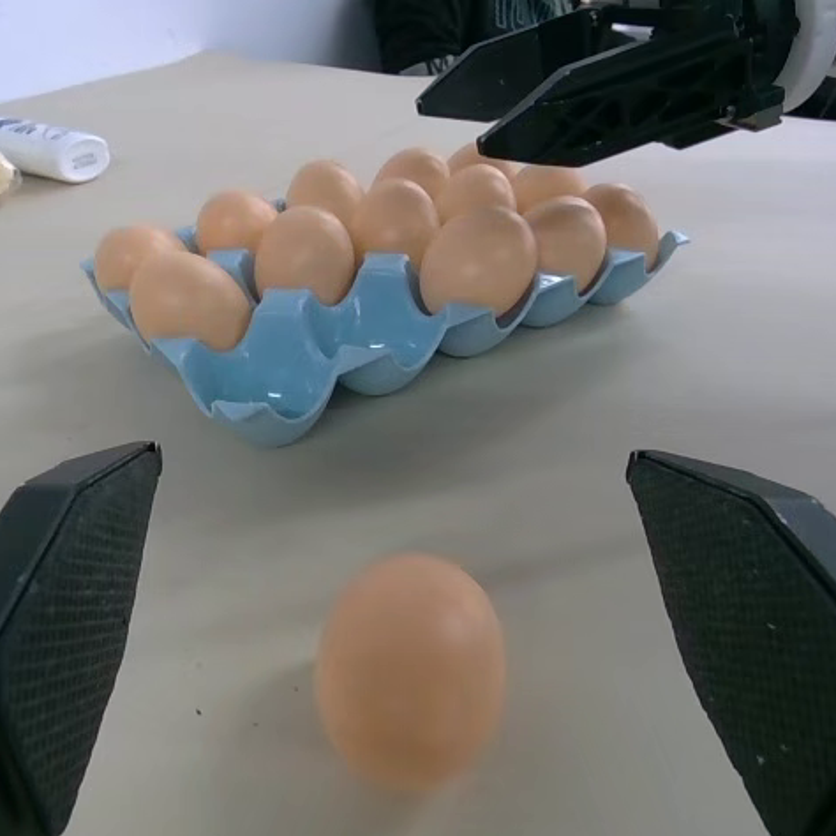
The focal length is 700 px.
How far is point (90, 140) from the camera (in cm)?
46.5
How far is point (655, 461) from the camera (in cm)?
9.8
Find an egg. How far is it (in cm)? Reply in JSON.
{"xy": [411, 642], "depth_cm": 13.4}
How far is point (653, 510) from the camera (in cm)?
9.8
